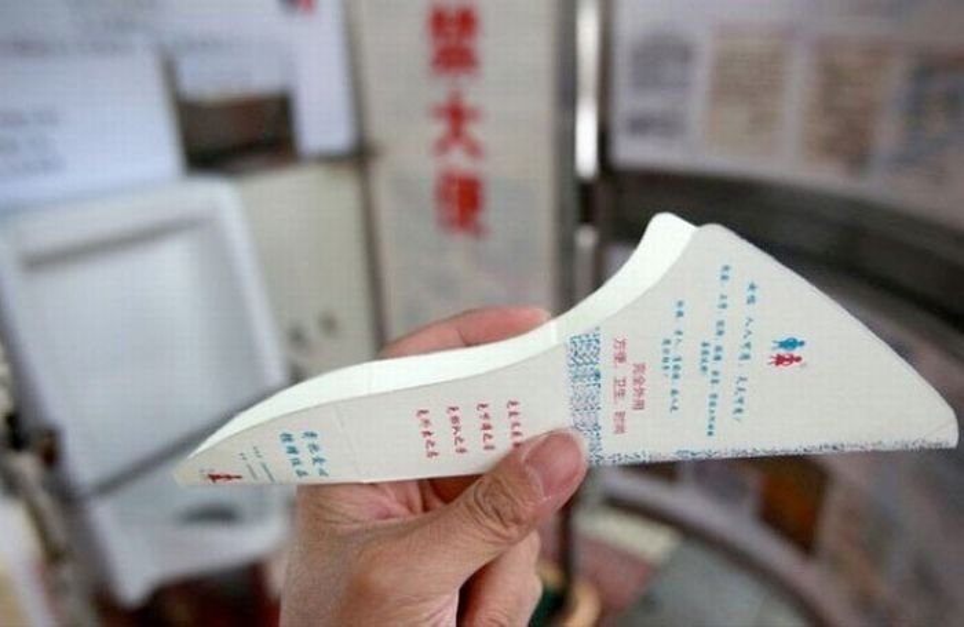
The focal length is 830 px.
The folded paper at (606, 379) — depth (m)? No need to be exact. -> 0.24 m.
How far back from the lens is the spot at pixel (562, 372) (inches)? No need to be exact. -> 9 in.
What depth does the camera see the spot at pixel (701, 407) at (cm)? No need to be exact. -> 24 cm.
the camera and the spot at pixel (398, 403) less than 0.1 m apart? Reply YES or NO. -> NO.
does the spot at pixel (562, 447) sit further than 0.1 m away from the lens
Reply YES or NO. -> YES.
